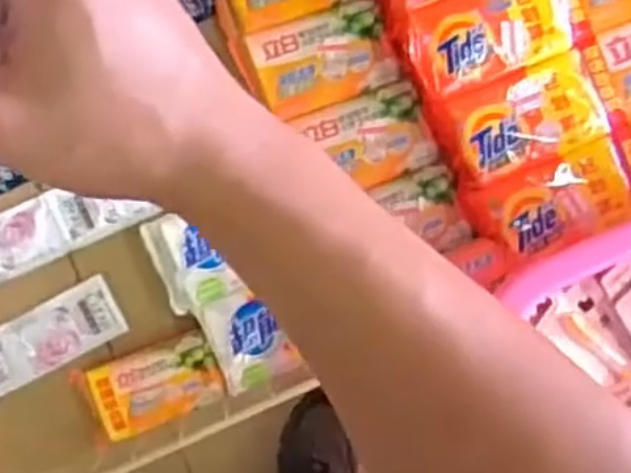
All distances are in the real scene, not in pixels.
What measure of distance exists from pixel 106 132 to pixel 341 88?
40.2 cm

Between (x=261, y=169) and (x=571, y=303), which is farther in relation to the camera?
(x=571, y=303)

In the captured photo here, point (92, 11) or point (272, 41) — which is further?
point (272, 41)

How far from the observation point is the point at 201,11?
66.2 cm

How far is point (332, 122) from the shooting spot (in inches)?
25.50

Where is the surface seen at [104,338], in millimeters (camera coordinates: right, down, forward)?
(-156, 76, 651)

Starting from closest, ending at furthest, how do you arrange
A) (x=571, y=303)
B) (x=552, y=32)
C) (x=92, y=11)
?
1. (x=92, y=11)
2. (x=552, y=32)
3. (x=571, y=303)

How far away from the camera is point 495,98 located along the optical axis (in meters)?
0.631

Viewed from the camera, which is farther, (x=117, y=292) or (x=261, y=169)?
(x=117, y=292)

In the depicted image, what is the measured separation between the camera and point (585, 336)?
0.775 m

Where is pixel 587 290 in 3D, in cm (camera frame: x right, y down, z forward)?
(24.6, 4.9, 78.1)

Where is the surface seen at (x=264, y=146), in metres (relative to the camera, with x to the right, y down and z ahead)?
(-0.016, -0.029, 0.276)

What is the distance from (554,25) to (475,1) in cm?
6.2

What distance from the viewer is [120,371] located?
2.071 feet

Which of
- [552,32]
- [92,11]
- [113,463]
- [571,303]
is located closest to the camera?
[92,11]

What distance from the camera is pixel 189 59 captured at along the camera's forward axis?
0.891 ft

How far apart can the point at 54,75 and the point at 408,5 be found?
1.344 feet

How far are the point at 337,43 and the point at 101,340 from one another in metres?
0.280

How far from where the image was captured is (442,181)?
651mm

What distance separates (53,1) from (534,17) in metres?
0.458

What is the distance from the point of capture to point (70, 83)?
254 mm

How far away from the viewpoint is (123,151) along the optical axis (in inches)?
10.34

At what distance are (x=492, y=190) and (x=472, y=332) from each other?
1.235 ft
